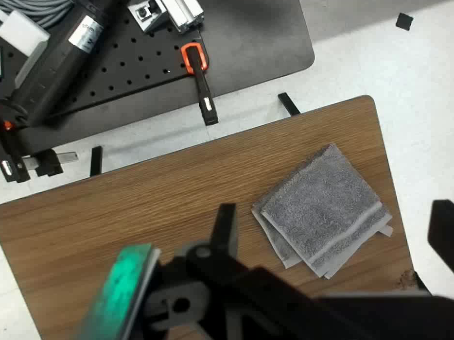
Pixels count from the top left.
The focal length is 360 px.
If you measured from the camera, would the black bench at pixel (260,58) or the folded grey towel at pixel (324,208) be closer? The black bench
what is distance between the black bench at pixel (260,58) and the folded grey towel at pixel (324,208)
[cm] About 27.0 cm
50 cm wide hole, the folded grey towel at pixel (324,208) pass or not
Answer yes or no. Yes
